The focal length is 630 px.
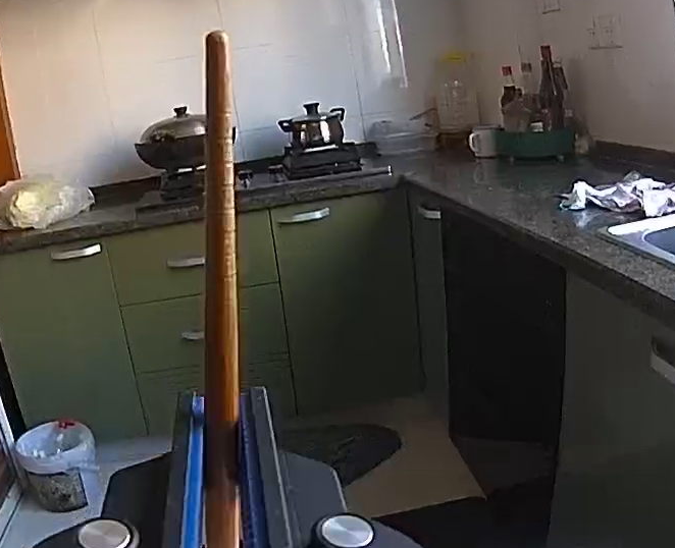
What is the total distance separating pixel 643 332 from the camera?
0.746 m

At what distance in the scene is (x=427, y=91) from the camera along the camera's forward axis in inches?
90.05

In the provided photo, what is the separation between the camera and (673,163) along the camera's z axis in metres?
1.334

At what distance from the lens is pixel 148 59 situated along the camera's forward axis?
206.5 centimetres

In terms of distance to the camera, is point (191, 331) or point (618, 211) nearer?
point (618, 211)

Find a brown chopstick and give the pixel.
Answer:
[219, 304]

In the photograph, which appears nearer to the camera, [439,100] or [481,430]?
[481,430]

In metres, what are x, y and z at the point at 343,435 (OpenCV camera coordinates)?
(0.027, 0.501, 1.924)

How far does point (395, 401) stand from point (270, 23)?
53.99 inches

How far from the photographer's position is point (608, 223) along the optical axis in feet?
3.291

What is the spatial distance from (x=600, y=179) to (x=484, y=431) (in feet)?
2.094

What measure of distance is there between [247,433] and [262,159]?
7.022 feet

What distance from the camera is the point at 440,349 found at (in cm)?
172.1

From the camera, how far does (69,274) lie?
167.2cm

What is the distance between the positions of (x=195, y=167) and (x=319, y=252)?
0.489m

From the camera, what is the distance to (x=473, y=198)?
4.370 ft

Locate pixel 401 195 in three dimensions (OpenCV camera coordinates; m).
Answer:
(0.184, -0.222, 1.783)
